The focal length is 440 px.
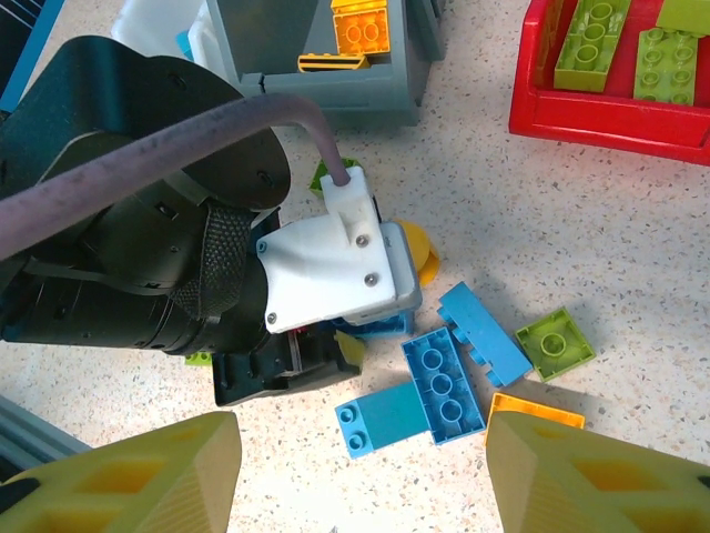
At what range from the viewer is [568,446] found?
0.07 m

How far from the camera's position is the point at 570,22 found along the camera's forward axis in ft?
0.95

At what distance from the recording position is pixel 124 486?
7.1cm

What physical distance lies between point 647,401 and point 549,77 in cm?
21.1

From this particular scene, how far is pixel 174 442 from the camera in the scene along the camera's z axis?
0.07 metres

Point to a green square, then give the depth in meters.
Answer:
(560, 343), 0.246 meters

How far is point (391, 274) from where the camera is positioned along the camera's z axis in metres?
0.19

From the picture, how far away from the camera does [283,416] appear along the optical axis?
1.052ft

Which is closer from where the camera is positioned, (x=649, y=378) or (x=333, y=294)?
(x=333, y=294)

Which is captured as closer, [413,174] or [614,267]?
[614,267]

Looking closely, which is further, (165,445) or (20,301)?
(20,301)

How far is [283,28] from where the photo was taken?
1.244 feet

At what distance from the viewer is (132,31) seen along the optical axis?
42.0 centimetres

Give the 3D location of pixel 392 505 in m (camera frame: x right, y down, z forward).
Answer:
(0.023, 0.150, 0.275)

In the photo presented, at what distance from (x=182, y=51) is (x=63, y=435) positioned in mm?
393

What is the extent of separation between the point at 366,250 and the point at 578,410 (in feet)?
0.53

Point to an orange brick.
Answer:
(533, 410)

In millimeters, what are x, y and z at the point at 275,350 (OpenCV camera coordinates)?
(-41, 40, 220)

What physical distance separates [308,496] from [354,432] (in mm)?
78
